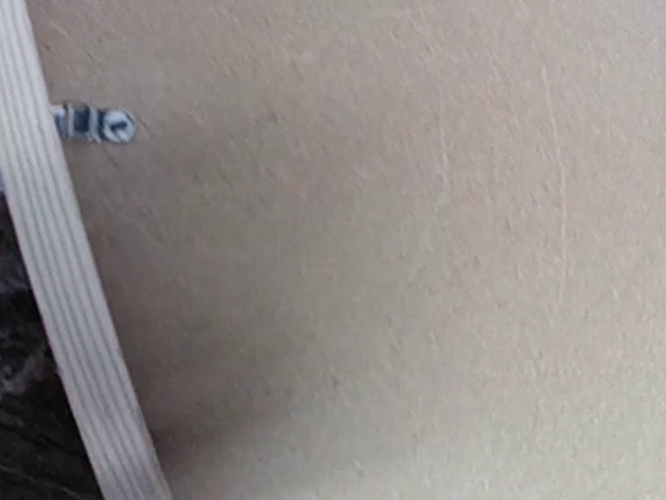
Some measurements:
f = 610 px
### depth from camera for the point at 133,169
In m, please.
Around 0.139 meters

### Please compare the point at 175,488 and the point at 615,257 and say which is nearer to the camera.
The point at 175,488

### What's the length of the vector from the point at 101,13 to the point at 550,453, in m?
Around 0.191 meters

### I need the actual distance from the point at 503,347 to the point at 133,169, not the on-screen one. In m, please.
Around 0.120 meters

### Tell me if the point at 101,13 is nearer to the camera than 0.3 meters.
Yep

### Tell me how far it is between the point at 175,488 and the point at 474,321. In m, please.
Around 0.097 meters

